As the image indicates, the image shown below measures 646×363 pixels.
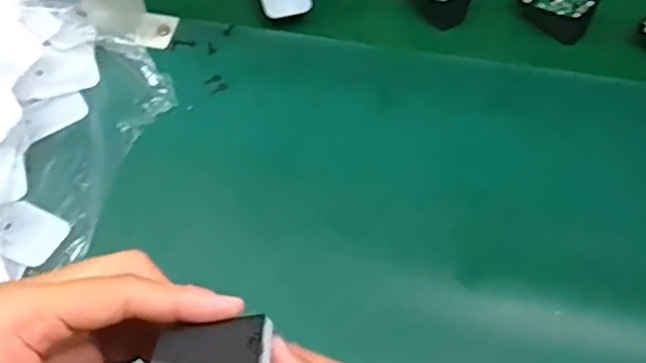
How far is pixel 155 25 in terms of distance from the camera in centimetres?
62.8

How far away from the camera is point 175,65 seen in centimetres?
59.9

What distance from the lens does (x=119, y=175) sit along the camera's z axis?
53.8cm

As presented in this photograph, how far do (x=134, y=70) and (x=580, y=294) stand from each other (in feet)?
1.304

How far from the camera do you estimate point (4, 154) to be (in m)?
0.518

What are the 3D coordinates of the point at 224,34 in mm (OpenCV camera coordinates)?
(-90, -135, 621)

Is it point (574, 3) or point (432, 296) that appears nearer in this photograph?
point (432, 296)

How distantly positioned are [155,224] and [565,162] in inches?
12.77

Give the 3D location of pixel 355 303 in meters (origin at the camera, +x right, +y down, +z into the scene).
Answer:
(0.023, 0.087, 0.501)

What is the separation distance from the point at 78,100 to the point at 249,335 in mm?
387

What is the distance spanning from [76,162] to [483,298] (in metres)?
0.331

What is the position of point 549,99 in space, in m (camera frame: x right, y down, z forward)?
(0.190, -0.069, 0.577)

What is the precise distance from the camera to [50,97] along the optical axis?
0.574 m

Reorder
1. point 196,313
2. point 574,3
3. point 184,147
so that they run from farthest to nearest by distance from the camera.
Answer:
point 574,3
point 184,147
point 196,313

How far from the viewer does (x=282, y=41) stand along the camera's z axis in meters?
0.617

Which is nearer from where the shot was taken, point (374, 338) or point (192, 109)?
point (374, 338)

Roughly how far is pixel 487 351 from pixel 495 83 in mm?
231

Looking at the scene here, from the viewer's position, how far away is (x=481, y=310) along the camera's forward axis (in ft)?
1.649

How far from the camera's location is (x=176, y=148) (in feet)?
1.830

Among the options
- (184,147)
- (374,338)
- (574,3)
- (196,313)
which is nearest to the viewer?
(196,313)

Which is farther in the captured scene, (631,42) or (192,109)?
(631,42)

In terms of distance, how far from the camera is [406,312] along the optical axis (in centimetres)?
50.1

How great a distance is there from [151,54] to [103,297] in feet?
1.253
